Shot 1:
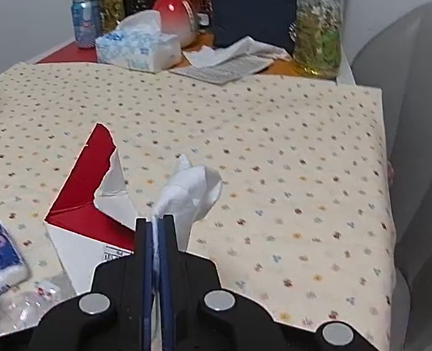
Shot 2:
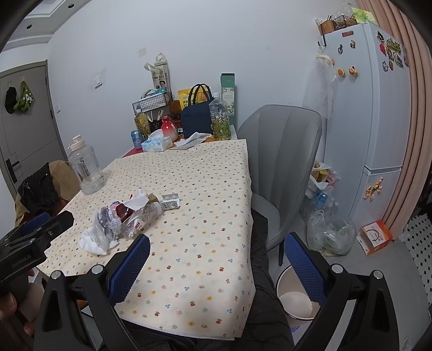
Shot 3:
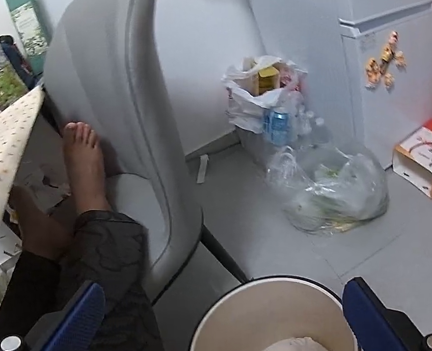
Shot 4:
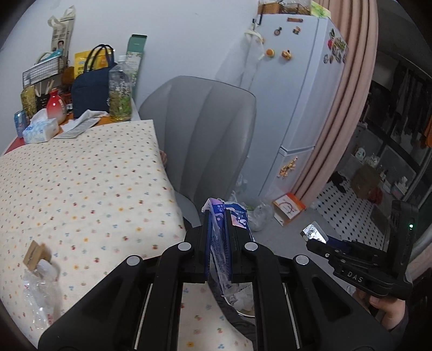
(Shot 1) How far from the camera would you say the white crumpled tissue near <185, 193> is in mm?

It's about 148 mm away.

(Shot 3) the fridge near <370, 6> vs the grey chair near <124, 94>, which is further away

The farther one is the fridge.

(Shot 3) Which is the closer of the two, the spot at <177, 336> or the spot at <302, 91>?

Going with the spot at <177, 336>.

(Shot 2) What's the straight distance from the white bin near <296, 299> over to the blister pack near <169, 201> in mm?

They're about 693 mm apart.

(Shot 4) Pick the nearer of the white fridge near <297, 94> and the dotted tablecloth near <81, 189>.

The dotted tablecloth is in front.

